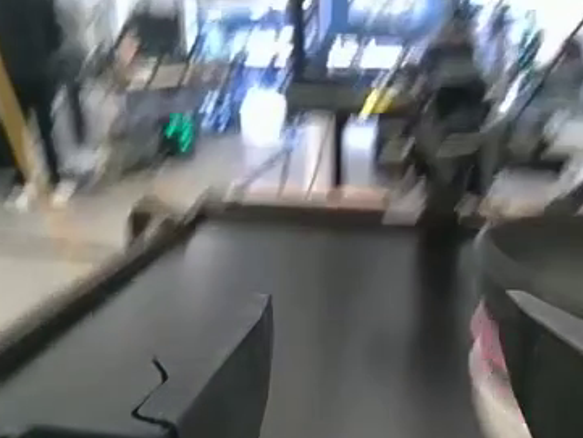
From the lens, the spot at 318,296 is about 56 cm away.
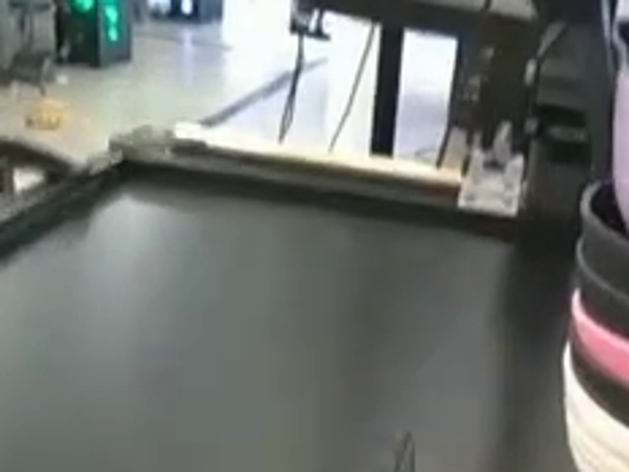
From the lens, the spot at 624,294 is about 30 cm away.
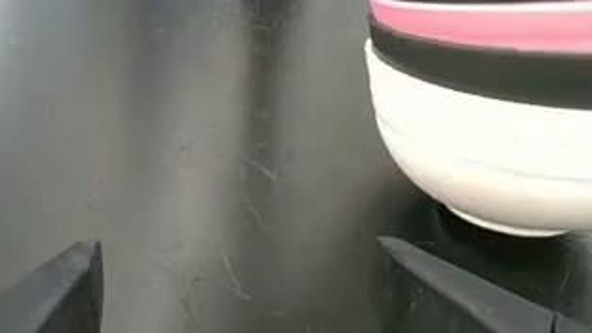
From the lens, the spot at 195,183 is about 32 cm away.
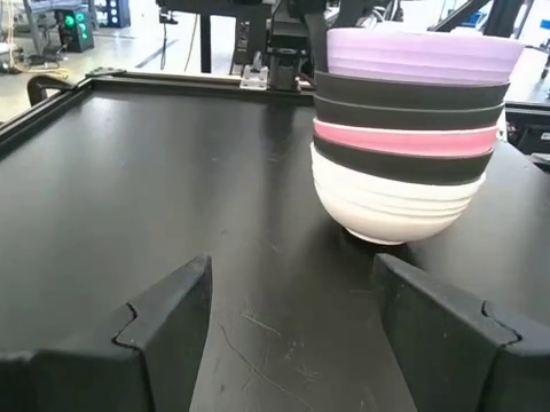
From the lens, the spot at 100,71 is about 72 cm away.
